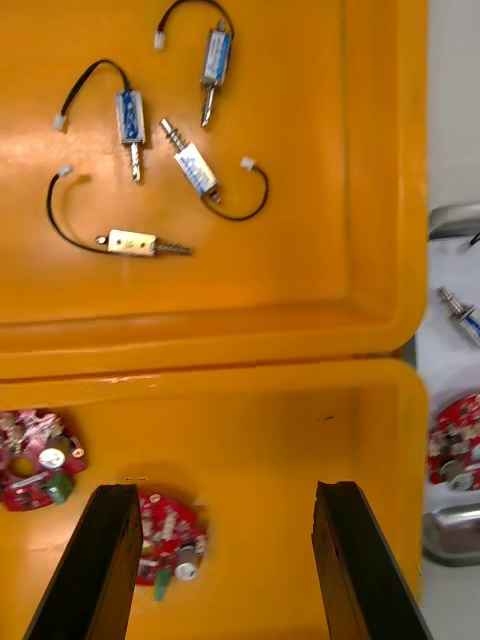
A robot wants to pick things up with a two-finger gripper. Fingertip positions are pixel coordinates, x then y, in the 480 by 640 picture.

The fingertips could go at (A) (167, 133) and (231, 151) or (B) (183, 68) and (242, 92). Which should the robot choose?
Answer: B

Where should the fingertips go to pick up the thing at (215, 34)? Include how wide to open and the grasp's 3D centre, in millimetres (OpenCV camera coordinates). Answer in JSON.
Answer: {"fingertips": [[185, 79], [240, 89]], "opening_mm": 35, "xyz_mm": [-11, -142, 246]}

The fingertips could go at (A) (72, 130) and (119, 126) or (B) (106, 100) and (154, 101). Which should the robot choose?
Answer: B

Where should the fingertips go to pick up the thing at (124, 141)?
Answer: [[109, 116], [153, 111]]

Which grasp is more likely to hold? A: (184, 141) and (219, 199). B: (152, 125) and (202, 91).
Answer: A

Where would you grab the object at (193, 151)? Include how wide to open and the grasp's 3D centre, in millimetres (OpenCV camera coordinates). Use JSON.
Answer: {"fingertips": [[175, 189], [220, 157]], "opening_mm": 36, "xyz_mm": [-21, -89, 255]}

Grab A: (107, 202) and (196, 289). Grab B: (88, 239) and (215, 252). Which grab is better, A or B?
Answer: B

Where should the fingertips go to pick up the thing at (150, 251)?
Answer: [[149, 272], [155, 218]]

